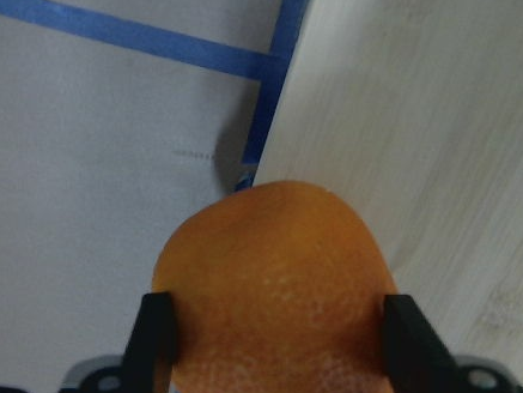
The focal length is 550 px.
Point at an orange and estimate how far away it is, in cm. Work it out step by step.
Pixel: (278, 278)
Opposite edges: (172, 295), (384, 295)
Size in pixels = 384 - 172 = 212 px
True size ≈ 5.6 cm
Distance from the camera = focal length · true size / size in pixels = 550 · 5.6 / 212 = 14.5 cm
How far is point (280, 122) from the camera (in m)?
0.184
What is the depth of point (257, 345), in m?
0.132
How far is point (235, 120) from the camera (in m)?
0.193
